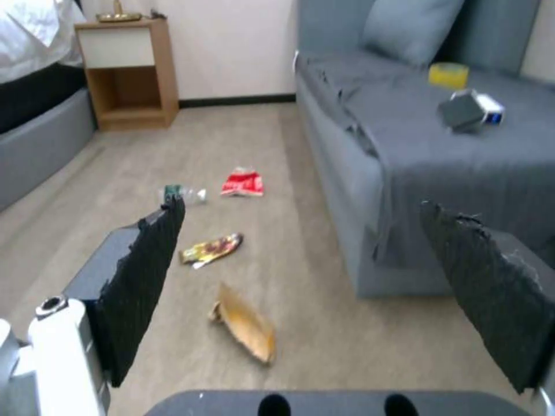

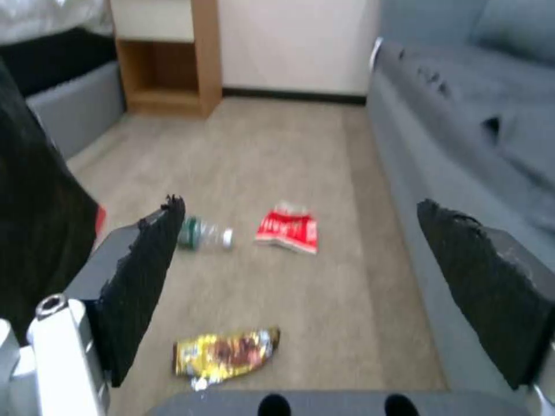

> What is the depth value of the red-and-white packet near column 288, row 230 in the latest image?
0.763 m.
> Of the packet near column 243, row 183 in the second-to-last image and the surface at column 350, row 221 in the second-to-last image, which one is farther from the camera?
The packet near column 243, row 183 in the second-to-last image.
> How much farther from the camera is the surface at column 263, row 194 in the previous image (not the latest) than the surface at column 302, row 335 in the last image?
0.565 m.
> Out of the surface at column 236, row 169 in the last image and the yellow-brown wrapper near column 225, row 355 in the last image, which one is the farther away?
The surface at column 236, row 169 in the last image.
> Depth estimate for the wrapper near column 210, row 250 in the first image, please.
0.877 m.
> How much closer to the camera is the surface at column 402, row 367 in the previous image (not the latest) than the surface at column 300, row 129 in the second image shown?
0.712 m.
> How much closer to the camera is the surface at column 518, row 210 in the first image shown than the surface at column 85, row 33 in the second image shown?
0.586 m.
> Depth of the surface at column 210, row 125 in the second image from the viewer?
1.350 m.
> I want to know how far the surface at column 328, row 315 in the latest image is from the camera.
0.608 m.
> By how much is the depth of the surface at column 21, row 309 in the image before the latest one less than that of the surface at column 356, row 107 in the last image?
0.823 m.
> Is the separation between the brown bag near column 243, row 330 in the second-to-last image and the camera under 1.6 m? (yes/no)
Yes.
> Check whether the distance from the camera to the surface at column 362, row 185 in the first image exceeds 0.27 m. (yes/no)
Yes.
